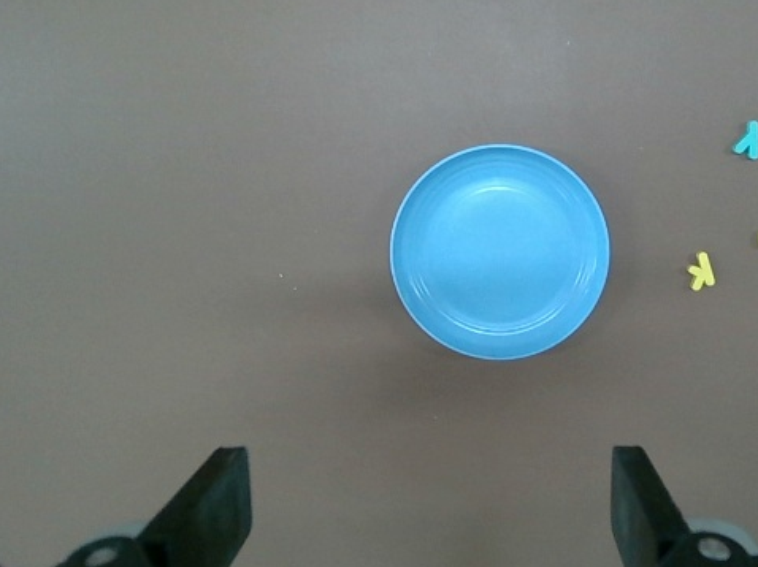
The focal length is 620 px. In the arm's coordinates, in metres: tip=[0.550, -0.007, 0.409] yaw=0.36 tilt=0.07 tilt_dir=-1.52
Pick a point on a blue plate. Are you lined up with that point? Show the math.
Blue plate: at (500, 252)
Where the gripper would land: (470, 225)
Offset right in the picture ≈ 0.028 m
Offset up in the picture ≈ -0.025 m
Picture right, in the arm's axes = (cos(yaw), sin(yaw)) = (cos(0.36), sin(0.36)) = (0.936, 0.352)
Picture up, in the arm's axes = (-sin(yaw), cos(yaw)) = (-0.352, 0.936)
Move = offset right × picture right + offset up × picture up = 0.028 × (0.936, 0.352) + (-0.025) × (-0.352, 0.936) = (0.035, -0.014) m
New position = tip + move = (0.550, -0.007) + (0.035, -0.014) = (0.585, -0.021) m
Length of the move = √(0.035² + (-0.014)²) = 0.038 m
Lined up (within 0.02 m)? 0.038 ≥ 0.02, so no
